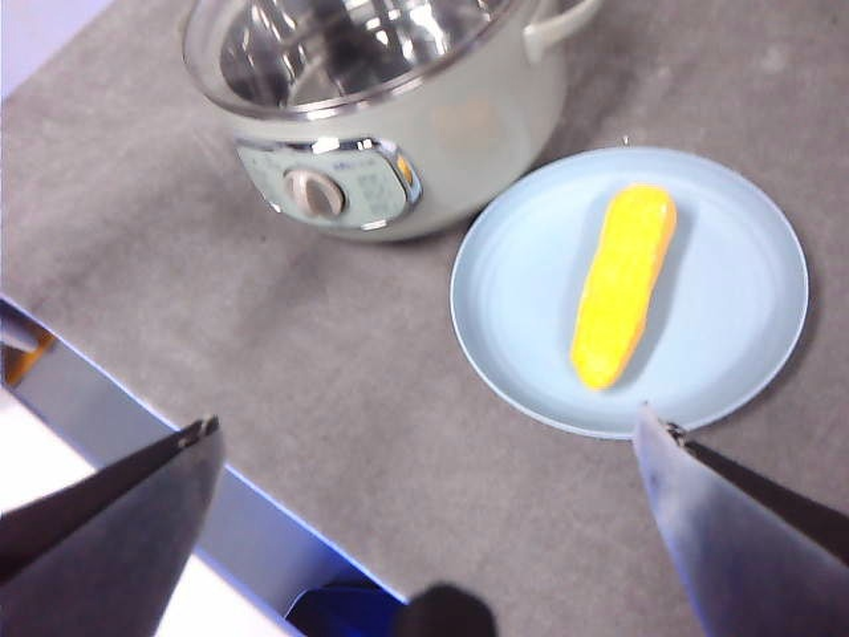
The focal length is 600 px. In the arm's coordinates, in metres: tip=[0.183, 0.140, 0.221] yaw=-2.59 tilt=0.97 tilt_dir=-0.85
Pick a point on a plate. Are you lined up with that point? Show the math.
Plate: at (518, 293)
Spot straight below the gripper: (529, 590)
Offset right in the image ≈ 0.008 m
Offset up in the image ≈ 0.176 m
Image right, in the arm's axes = (cos(yaw), sin(yaw)) = (cos(-2.59), sin(-2.59)) = (-0.852, -0.524)
Image up, in the arm's axes = (-sin(yaw), cos(yaw)) = (0.524, -0.852)
Move = offset right × image right + offset up × image up = 0.008 × (-0.852, -0.524) + 0.176 × (0.524, -0.852) = (0.085, -0.154) m
Target = tip + move = (0.183, 0.140) + (0.085, -0.154) = (0.268, -0.014) m
Length of the move = √(0.085² + (-0.154)²) = 0.176 m
Lined up (within 0.02 m)? 0.176 ≥ 0.02, so no
